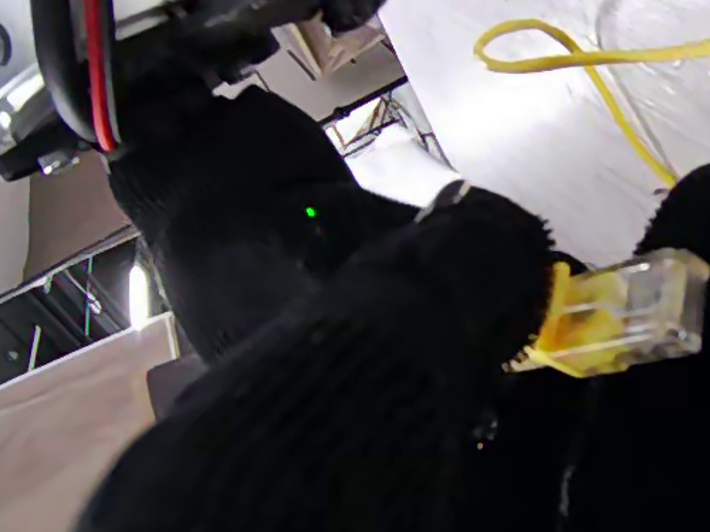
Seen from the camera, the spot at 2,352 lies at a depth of 374.8 cm.
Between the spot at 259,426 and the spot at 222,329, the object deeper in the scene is the spot at 222,329.
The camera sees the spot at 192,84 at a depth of 21.4 cm.
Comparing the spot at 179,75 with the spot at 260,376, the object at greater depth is the spot at 179,75.
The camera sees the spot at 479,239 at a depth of 8.9 cm.
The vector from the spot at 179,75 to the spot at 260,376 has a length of 15.1 cm.
